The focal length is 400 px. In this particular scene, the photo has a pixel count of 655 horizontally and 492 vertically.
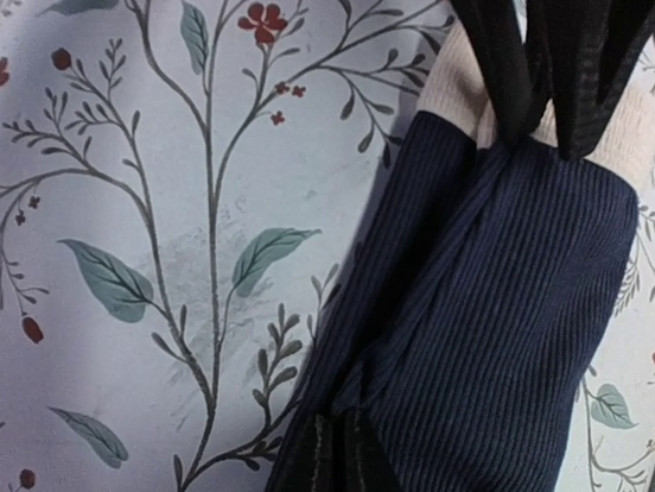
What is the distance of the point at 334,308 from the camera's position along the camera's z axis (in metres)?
0.106

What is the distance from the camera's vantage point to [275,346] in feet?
0.340

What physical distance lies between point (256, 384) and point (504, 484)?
0.245 feet

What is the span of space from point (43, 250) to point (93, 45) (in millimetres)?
65

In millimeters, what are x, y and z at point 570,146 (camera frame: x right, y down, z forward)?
(58, -23, 82)

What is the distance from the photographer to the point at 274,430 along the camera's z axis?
0.101 meters

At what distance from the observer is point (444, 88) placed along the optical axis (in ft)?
0.368

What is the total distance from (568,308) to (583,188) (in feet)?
0.114

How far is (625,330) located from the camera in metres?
0.122

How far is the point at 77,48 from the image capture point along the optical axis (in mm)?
101

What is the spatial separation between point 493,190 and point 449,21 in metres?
0.066

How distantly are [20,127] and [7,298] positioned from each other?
5.2 cm

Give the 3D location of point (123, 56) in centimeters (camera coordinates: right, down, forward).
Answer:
(-6.3, -5.7, 10.3)

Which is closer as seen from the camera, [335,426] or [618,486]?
[335,426]

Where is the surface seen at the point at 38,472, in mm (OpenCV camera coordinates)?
(-88, 70, 89)

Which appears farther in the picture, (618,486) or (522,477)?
(618,486)

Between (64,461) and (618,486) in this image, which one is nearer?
(64,461)

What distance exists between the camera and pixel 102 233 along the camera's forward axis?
0.325 ft

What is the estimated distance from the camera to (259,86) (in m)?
0.109

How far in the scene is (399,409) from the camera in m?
0.099
